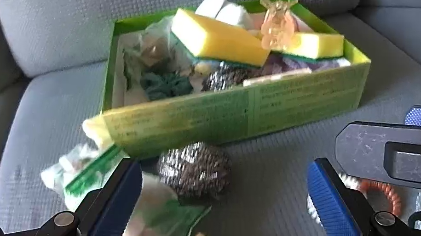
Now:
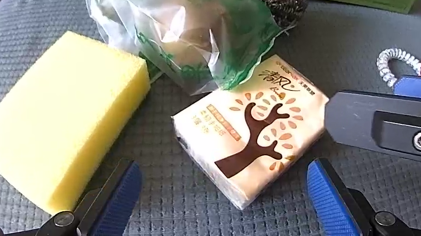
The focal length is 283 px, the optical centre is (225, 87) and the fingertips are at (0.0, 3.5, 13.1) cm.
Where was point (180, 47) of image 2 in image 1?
out of view
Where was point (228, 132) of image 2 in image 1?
out of view
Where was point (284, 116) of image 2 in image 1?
out of view
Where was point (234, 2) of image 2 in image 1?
[152, 215]
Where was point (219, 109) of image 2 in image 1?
out of view
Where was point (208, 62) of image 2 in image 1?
out of view
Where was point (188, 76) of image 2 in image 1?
out of view
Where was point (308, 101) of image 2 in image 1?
out of view
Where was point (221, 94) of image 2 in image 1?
out of view
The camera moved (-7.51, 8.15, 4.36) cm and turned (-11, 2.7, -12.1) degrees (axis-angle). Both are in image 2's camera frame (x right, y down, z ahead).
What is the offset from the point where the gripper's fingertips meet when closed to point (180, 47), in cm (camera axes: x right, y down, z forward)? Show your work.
Same point in image 1: out of view, so can't triangulate
Depth by eye ≈ 13.2 cm
Right of the camera = (x - centre x) * depth / focal length = (180 - 225) * 13.2 / 283 = -2.1 cm
Down from the camera = (y - centre y) * depth / focal length = (47 - 87) * 13.2 / 283 = -1.9 cm
From the fingertips = (right, down, depth) - fingertips = (-2.1, -1.9, 13.2) - (0.0, 3.5, 13.1) = (-2.1, -5.4, 0.1) cm
Between the fingers? no
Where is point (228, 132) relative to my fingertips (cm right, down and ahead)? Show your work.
Same point in image 1: out of view, so can't triangulate
Depth by eye ≈ 12.1 cm
Right of the camera = (x - centre x) * depth / focal length = (228 - 225) * 12.1 / 283 = 0.1 cm
Down from the camera = (y - centre y) * depth / focal length = (132 - 87) * 12.1 / 283 = 1.9 cm
From the fingertips = (right, down, depth) - fingertips = (0.1, 1.9, 12.1) - (0.0, 3.5, 13.1) = (0.1, -1.6, -1.0) cm
Between the fingers? maybe
